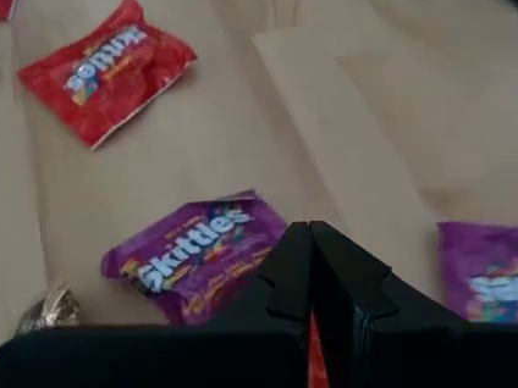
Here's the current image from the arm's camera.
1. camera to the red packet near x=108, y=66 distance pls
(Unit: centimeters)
Looks like 21.9 centimeters.
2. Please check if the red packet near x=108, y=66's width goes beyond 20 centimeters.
No.
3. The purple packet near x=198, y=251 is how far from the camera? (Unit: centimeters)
17.0 centimeters.
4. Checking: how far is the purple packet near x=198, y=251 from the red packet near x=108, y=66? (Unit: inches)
About 4.7 inches.
